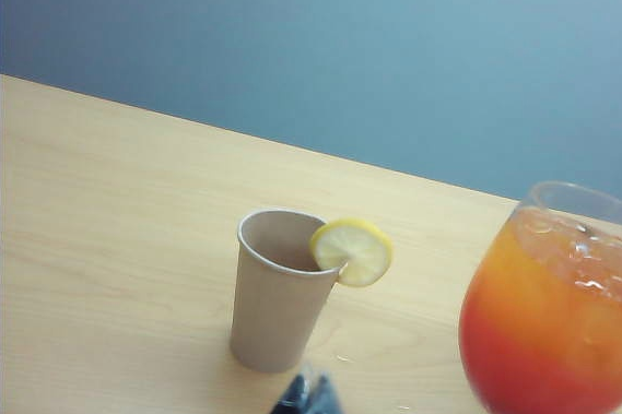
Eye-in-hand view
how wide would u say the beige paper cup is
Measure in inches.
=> ~2.4 inches
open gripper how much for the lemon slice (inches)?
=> ~1.4 inches
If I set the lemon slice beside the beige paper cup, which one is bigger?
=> The beige paper cup
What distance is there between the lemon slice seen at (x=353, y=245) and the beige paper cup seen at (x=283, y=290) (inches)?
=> ~2.0 inches
